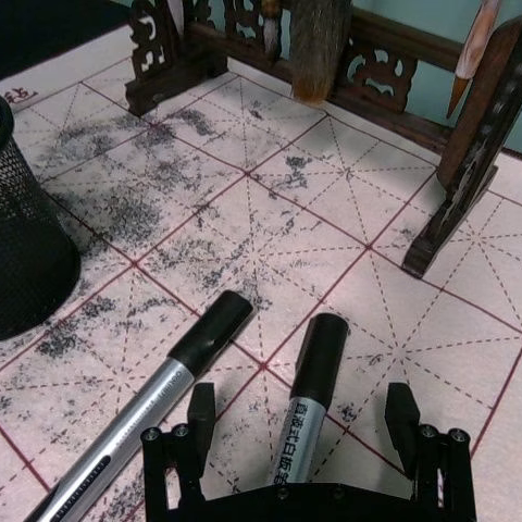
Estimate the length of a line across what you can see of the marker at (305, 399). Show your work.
Actual size ≈ 1.8 cm
Opposite edges: (290, 396), (329, 405)
Size in pixels = √((329 − 290)² + (405 − 396)²) = 40 px
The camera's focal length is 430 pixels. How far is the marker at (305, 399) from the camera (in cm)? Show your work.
Depth = focal length × actual size ÷ size in pixels = 430 × 1.8 ÷ 40 = 19.4 cm
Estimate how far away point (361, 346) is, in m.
0.224
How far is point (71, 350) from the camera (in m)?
0.219
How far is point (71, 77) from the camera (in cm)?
38.1
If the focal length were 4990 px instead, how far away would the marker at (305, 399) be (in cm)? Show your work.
Depth = focal length × actual size ÷ size in pixels = 4990 × 1.8 ÷ 40 = 224.6 cm
